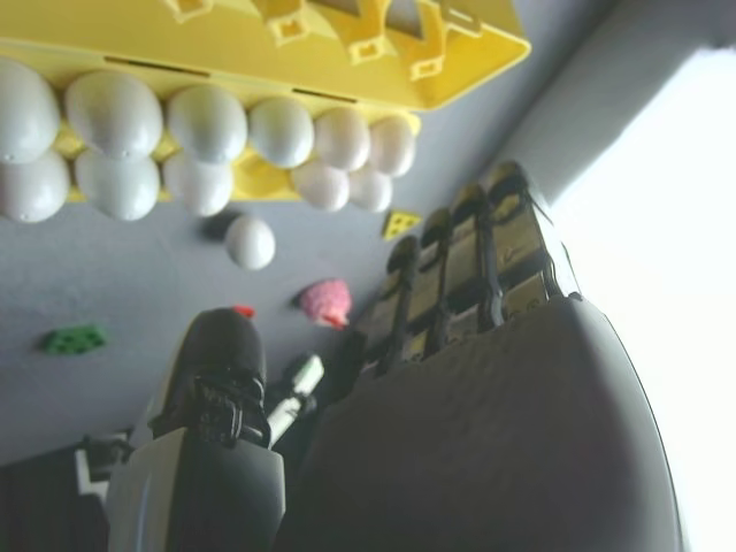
Prompt: For this image, determine the depth of the spot at (120, 267). (Unit: centimeters) Roughly is fine. Digits only.
Response: 30

Prompt: dist the spot at (230, 159) to the spot at (492, 51) in centimeters? Roughly is fine. Digits only.
Response: 16

Prompt: How far from the spot at (8, 306) is the spot at (120, 267) in centimeters? Roughly is fine. Digits only.
Response: 8

Prompt: Depth estimate for the spot at (8, 306), please. (Unit: centimeters) Roughly is fine. Digits only.
Response: 28

Prompt: how far between the spot at (191, 170) and the spot at (114, 294)
(Unit: centimeters) Roughly is fine. Digits only.
Response: 19

Prompt: Along the viewing direction, how far away is the spot at (55, 349) in centimeters? Roughly is fine. Digits only.
Response: 34

Prompt: How far does the spot at (191, 170) lie from the point of view of this shot in centimeters? Roughly is fine. Digits only.
Response: 21

Prompt: how far away is the spot at (114, 294) from the camera in this shot
(Unit: centimeters) Roughly is fine. Digits only.
Response: 32

